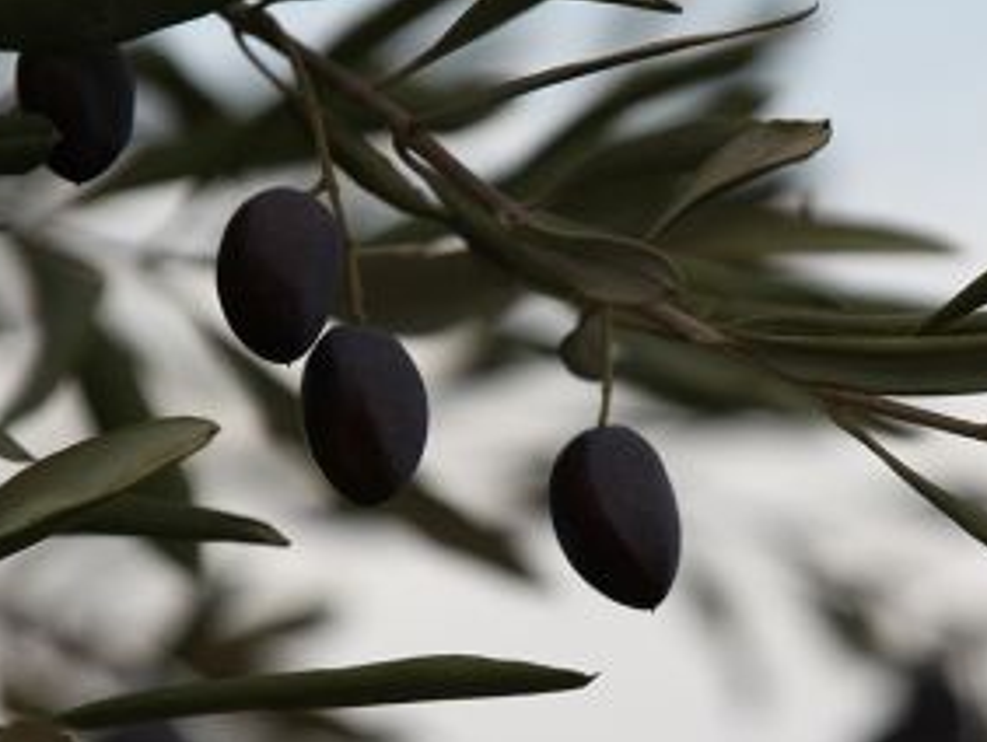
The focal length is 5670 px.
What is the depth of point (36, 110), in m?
0.653
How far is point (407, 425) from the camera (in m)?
0.640
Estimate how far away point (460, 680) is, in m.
0.621
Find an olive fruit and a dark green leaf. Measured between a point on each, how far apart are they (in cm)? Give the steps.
Olive fruit: at (365, 411), depth: about 64.0 cm
Dark green leaf: at (330, 691), depth: about 63.0 cm
Gap across the image: about 3.1 cm
Depth gap = 64.0 - 63.0 = 1.0 cm
Total distance = sqrt(gap across the image^2 + depth gap^2) = sqrt(3.1^2 + 1.0^2) = 3.3 cm
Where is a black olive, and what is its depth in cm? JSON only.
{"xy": [617, 516], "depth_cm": 64.8}
